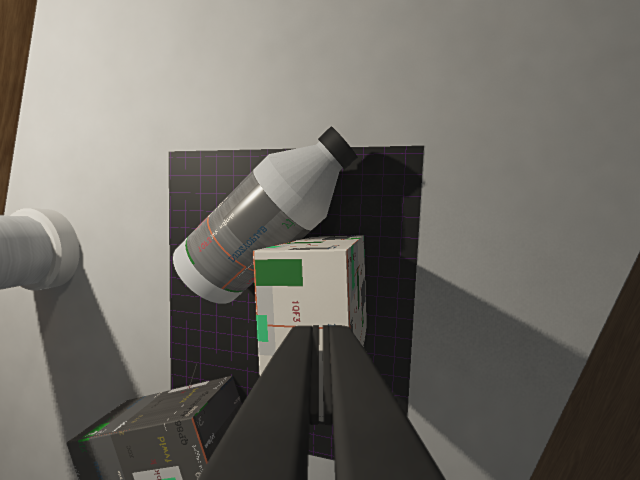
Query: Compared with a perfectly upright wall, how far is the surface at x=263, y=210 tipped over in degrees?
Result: 81
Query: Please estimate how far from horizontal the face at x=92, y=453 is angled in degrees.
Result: 0
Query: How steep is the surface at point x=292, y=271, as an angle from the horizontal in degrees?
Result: 0
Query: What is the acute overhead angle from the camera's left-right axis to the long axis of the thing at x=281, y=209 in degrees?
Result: 41
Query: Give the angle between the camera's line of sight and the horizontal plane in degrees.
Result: 77
